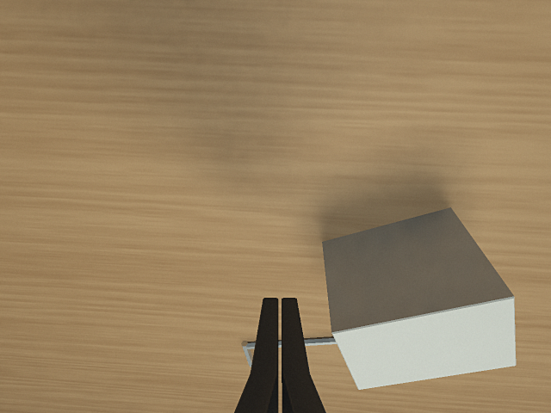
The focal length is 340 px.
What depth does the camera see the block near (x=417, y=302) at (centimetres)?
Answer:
Approximately 11.6cm.
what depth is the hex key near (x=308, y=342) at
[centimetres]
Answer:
Approximately 20.1cm.
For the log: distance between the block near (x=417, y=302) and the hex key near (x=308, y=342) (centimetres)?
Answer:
Approximately 10.1cm.
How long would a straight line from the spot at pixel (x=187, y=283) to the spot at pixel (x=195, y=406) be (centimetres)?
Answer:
Approximately 13.2cm.
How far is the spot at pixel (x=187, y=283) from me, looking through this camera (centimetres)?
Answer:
Approximately 18.3cm.
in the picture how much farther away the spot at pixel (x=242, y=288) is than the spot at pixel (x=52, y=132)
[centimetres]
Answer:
Approximately 4.5cm.
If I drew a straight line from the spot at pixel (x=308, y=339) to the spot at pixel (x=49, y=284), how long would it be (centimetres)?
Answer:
Approximately 15.2cm.
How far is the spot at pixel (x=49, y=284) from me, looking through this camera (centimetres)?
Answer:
Approximately 18.9cm.
